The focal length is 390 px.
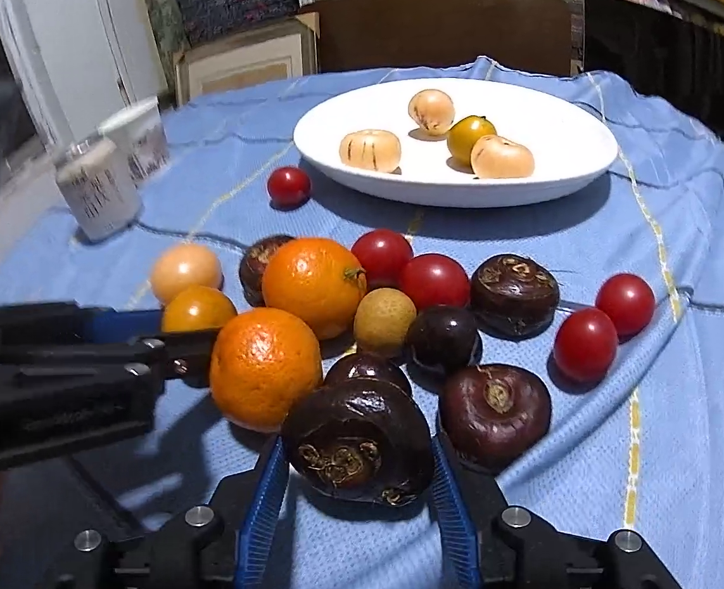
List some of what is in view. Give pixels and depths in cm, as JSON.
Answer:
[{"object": "dark brown fruit", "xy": [359, 448], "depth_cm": 9.9}, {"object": "white plate", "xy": [567, 182], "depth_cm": 19.6}]

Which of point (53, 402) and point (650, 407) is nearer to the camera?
point (53, 402)

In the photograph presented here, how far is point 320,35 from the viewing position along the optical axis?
1140 mm

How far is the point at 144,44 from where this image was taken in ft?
3.851

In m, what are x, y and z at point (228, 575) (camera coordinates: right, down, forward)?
(-0.025, 0.051, 0.055)

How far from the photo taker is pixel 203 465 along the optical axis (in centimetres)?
14.0

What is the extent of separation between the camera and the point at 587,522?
0.338ft

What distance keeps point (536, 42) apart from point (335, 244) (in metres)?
1.227

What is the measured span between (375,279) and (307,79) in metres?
0.541

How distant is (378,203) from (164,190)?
230 millimetres

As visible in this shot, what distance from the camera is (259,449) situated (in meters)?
0.144

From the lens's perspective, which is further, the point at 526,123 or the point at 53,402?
the point at 526,123

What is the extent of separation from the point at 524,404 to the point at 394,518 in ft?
0.197

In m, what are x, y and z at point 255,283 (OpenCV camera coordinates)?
(-0.053, -0.006, 0.190)

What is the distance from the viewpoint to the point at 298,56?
116.7cm

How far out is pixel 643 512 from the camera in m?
0.099

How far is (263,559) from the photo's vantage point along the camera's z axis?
0.232 ft

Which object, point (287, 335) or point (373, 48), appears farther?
point (373, 48)
